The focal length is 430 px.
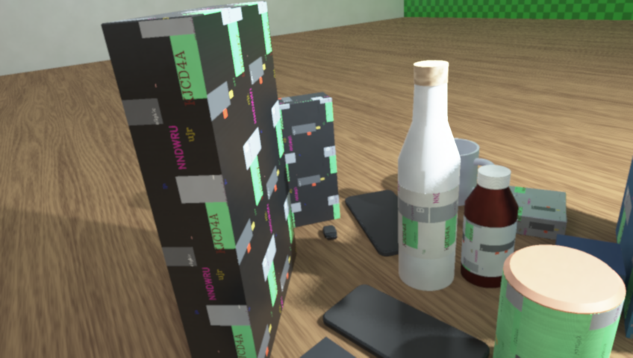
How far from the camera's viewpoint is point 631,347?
368mm

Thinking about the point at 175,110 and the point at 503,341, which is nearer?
the point at 175,110

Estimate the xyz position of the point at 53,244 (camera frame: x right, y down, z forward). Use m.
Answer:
(-0.375, 0.093, 0.615)

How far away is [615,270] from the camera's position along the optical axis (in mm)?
380

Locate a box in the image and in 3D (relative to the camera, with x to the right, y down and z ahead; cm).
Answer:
(540,212), at (27.6, 4.1, 53.0)

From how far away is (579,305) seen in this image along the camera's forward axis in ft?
0.880

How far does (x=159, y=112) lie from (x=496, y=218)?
320mm

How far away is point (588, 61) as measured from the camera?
1427mm

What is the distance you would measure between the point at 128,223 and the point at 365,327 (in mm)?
421

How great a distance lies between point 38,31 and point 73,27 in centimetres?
17.6

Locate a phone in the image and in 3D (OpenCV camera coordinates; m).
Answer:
(378, 219), at (0.083, 0.055, 0.585)

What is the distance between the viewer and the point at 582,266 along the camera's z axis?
0.986 ft

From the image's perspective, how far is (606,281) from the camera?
28.5cm

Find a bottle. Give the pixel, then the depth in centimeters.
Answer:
[428, 185], 40.7 centimeters

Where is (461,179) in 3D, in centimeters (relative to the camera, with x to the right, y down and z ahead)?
(20.2, 0.1, 60.0)

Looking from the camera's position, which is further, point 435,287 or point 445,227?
point 435,287

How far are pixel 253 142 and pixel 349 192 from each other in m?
0.348

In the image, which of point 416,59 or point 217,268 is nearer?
point 217,268

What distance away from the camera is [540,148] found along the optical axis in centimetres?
78.4

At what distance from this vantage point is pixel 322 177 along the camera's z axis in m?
0.581
